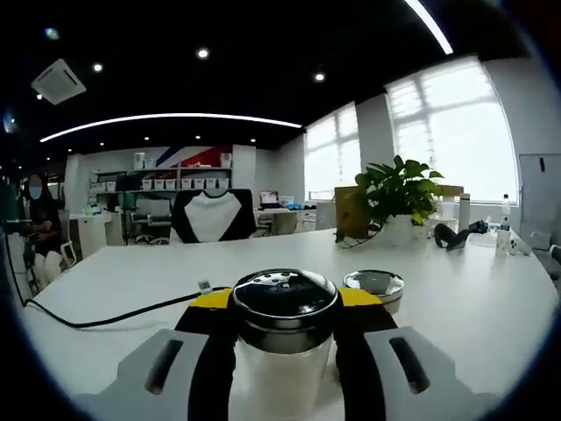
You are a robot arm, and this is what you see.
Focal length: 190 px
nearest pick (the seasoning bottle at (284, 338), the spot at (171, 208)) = the seasoning bottle at (284, 338)
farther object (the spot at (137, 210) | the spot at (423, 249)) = the spot at (137, 210)
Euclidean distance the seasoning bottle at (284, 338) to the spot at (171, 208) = 181.4 inches
